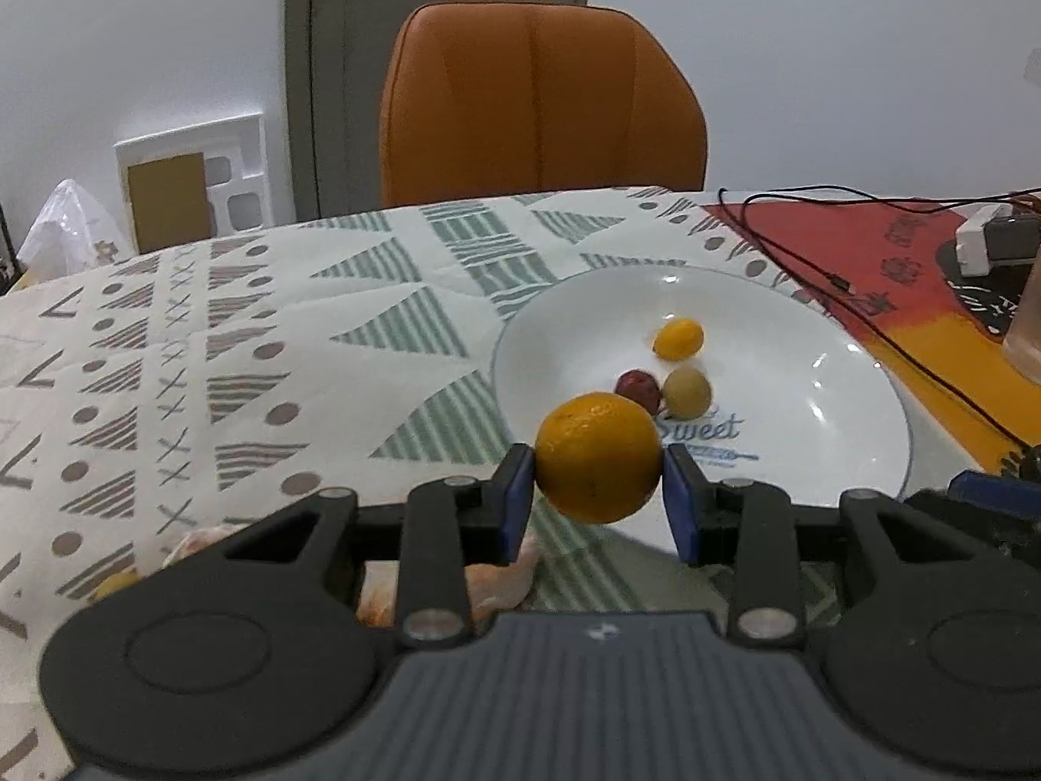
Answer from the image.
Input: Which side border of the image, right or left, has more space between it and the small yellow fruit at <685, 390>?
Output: Left.
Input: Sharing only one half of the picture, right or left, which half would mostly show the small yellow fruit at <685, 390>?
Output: Right.
